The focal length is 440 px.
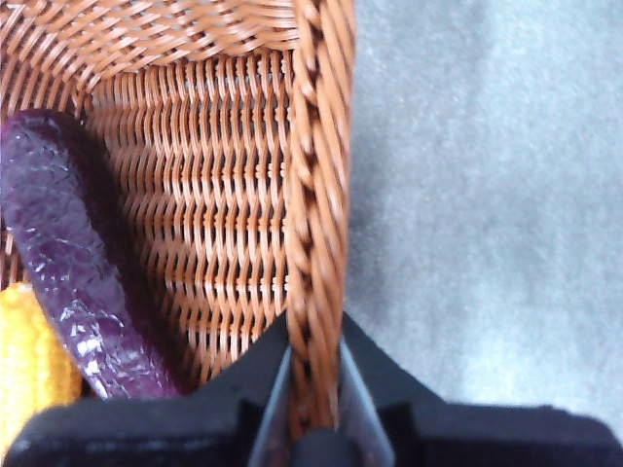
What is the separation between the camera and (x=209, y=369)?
0.175 metres

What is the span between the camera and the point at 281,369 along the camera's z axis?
0.310 ft

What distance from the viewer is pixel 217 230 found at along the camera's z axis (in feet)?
0.590

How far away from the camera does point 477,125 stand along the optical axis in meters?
0.166

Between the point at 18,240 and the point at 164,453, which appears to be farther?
the point at 18,240

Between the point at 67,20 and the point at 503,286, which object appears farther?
the point at 67,20

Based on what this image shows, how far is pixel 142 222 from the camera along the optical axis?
19.3cm

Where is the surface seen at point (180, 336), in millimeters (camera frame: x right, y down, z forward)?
(-57, 43, 180)

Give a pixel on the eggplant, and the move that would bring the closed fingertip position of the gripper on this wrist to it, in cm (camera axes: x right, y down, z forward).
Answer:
(68,263), offset (-9.3, -1.4, 3.1)

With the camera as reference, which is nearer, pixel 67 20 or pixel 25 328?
pixel 25 328

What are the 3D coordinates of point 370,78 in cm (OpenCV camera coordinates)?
(2.1, -6.5, 18.4)

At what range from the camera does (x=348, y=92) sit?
0.357 feet

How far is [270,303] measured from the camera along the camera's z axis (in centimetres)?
17.2

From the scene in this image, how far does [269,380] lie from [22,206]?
0.139 m

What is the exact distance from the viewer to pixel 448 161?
0.555 feet

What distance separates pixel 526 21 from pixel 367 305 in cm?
12.2

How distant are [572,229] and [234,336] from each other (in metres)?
0.129

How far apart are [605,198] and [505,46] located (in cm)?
6.6
